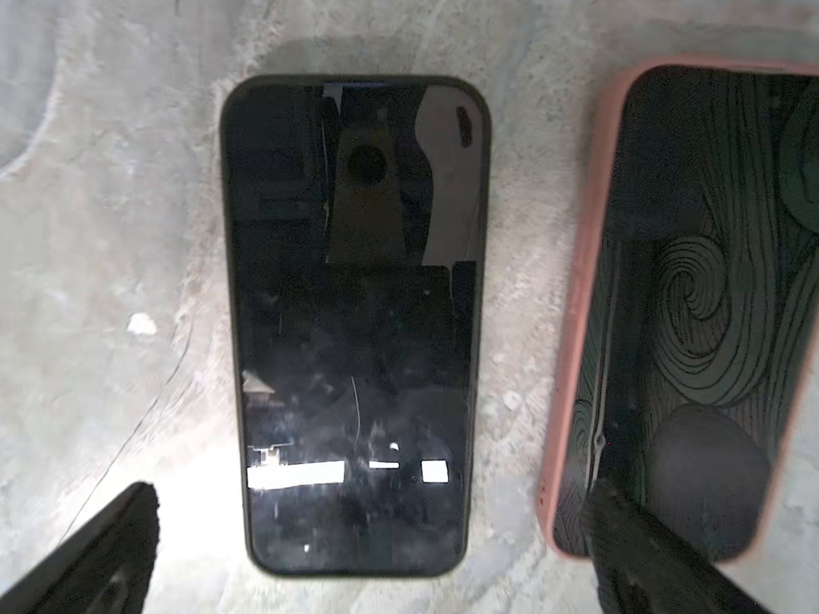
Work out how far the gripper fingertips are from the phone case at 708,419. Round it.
12 centimeters away.

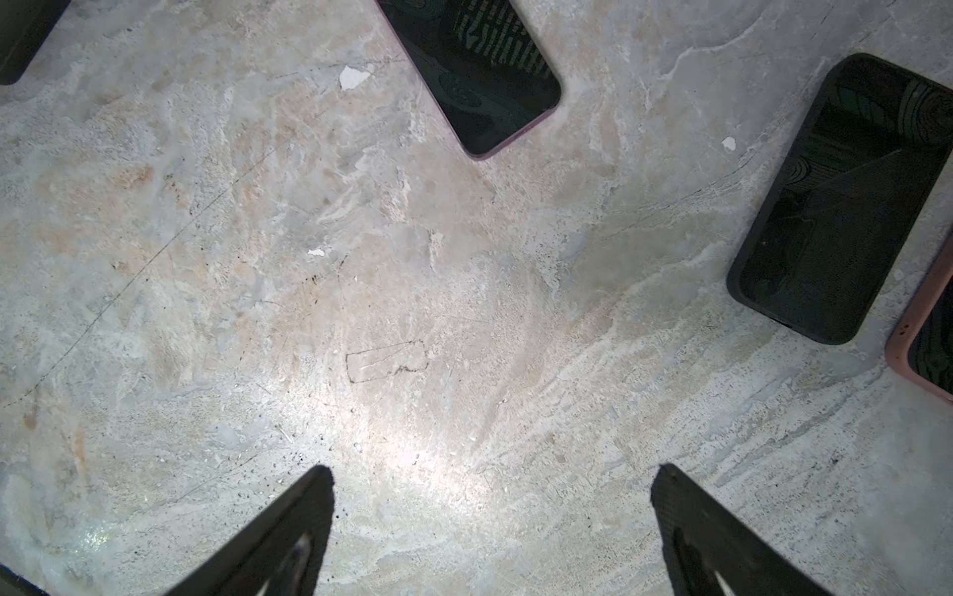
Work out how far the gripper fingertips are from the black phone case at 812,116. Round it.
27 centimeters away.

